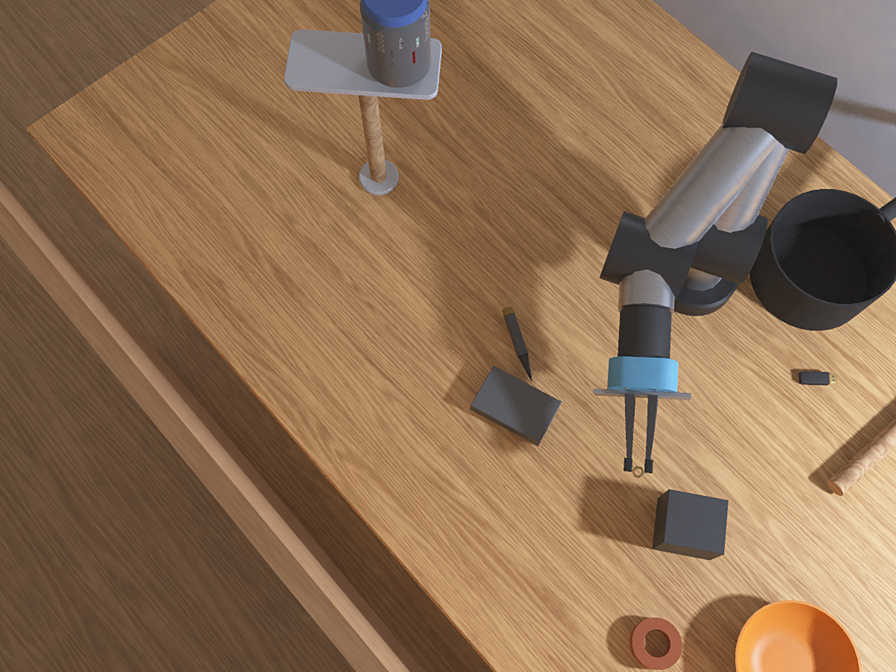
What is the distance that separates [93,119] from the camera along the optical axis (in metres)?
1.34

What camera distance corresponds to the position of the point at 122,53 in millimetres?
2432

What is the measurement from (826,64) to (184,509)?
1.55 m

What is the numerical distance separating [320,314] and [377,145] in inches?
9.56

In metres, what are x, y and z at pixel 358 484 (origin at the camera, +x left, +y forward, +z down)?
(0.116, 1.150, 0.191)

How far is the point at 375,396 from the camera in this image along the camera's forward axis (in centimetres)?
119.1

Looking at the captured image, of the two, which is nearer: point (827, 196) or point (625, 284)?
point (625, 284)

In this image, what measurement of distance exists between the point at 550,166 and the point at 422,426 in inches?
17.07

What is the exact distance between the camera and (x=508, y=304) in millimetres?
1237

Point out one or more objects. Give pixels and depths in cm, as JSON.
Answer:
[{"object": "pot", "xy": [825, 259], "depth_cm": 125.8}, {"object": "marker", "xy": [517, 338], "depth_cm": 120.3}]

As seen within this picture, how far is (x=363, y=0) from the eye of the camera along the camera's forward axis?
940 millimetres

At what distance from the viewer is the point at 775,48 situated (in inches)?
54.65

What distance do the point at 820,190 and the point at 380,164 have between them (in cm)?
59.7

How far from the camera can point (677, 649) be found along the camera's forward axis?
1063 mm

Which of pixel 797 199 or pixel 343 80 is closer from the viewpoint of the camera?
pixel 343 80

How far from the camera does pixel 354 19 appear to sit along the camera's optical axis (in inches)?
55.34

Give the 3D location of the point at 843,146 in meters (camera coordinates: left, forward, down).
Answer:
(-0.624, 1.413, -0.299)
